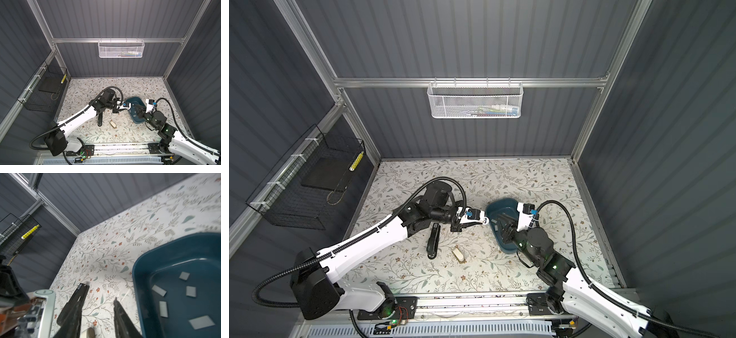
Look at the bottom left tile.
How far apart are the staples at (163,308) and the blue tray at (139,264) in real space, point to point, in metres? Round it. roughly 0.09 metres
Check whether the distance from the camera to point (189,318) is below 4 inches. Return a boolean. false
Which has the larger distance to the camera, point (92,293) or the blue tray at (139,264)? point (92,293)
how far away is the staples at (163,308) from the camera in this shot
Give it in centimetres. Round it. roughly 21 centimetres
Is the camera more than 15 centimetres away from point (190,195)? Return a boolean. true
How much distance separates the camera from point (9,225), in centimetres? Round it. roughly 49 centimetres
